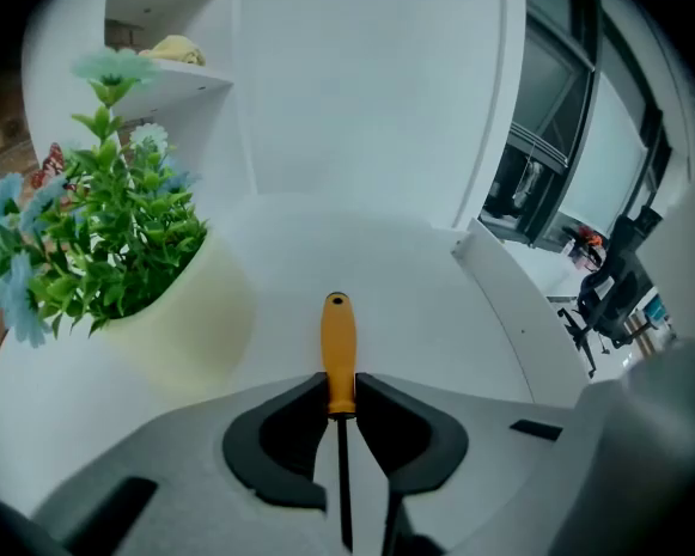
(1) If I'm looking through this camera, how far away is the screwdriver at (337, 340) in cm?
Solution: 12.1 cm.
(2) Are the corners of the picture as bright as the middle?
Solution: No, the corners are darker
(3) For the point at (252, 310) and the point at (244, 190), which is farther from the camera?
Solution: the point at (244, 190)
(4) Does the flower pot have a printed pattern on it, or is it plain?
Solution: The pot looks plain and pale, with no printed pattern visible.
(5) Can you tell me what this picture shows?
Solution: A black two-jawed gripper is at a screwdriver with a yellow-orange handle above a white surface, with a pot of blue flowers on the left and windows and an office chair in the background on the right.
